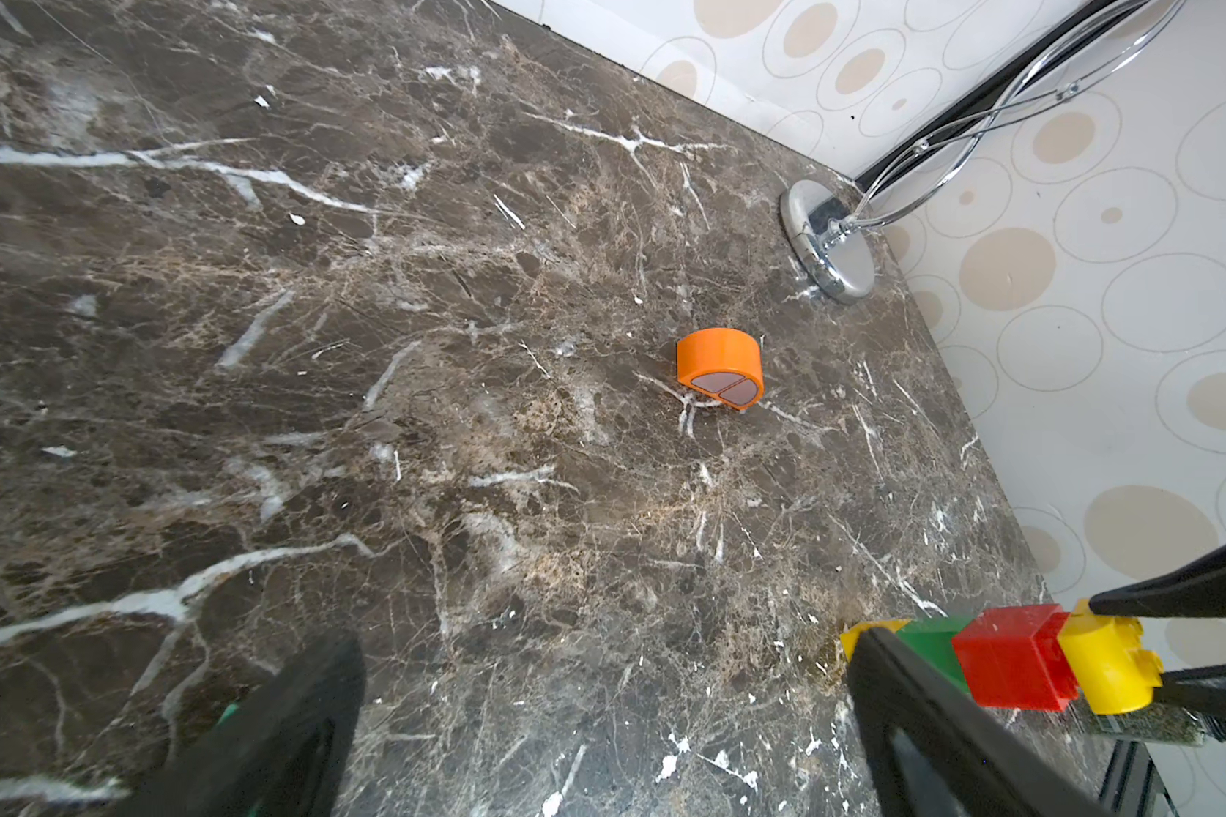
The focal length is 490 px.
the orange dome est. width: 5.7 centimeters
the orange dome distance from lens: 32.5 centimeters
